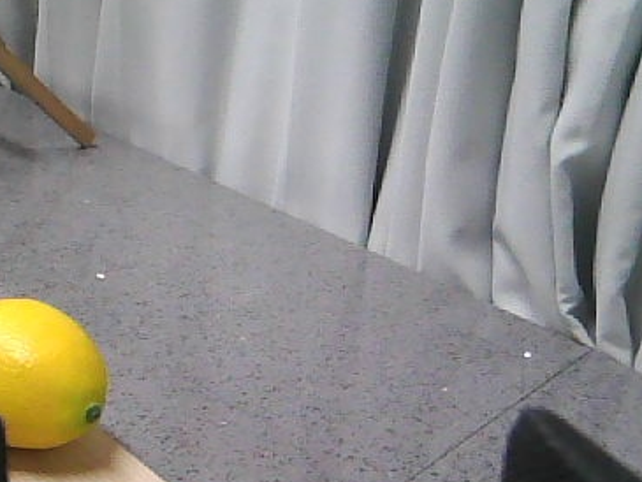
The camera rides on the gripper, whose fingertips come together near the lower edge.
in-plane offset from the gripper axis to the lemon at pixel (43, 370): left: 9.5 cm, then down: 11.4 cm
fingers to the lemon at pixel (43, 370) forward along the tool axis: 23.2 cm
